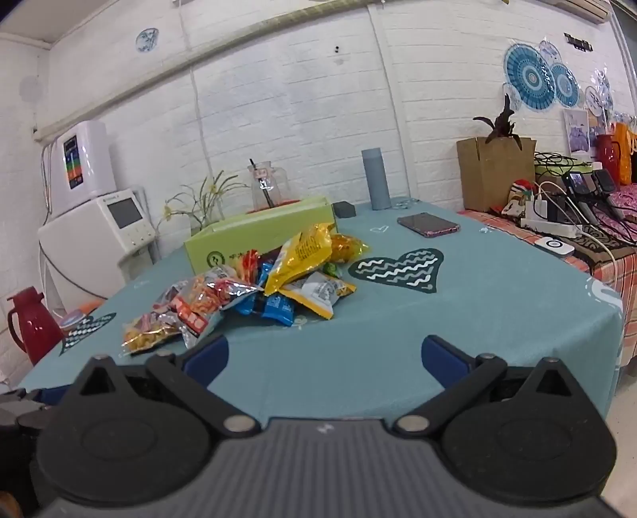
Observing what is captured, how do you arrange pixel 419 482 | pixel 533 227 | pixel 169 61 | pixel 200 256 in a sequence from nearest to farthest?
pixel 419 482, pixel 200 256, pixel 533 227, pixel 169 61

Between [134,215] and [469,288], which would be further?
[134,215]

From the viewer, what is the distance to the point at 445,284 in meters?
0.34

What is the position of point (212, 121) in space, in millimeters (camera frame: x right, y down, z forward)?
(-410, -512, 886)

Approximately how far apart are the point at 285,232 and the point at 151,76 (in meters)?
0.91

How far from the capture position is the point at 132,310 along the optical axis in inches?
18.63

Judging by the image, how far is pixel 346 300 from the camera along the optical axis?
0.36m

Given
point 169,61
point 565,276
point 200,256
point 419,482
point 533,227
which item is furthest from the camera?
point 169,61

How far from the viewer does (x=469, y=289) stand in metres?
0.31

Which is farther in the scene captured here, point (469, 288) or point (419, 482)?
point (469, 288)

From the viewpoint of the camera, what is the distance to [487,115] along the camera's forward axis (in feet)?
2.99

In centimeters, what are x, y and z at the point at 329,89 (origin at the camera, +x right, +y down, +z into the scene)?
(-0.2, -60.7, 87.6)

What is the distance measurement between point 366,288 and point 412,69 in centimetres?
90.7

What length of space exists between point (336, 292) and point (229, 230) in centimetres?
25.7

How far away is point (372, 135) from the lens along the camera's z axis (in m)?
0.94

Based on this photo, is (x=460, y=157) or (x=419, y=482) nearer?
(x=419, y=482)

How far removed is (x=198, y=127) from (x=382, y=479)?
110.7cm

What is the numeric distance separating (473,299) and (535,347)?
0.10 metres

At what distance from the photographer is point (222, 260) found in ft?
1.68

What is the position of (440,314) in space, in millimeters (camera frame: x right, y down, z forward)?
(113, 47, 283)

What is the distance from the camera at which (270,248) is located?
514 mm

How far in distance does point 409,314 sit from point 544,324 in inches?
5.51

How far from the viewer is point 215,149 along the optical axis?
3.021 ft
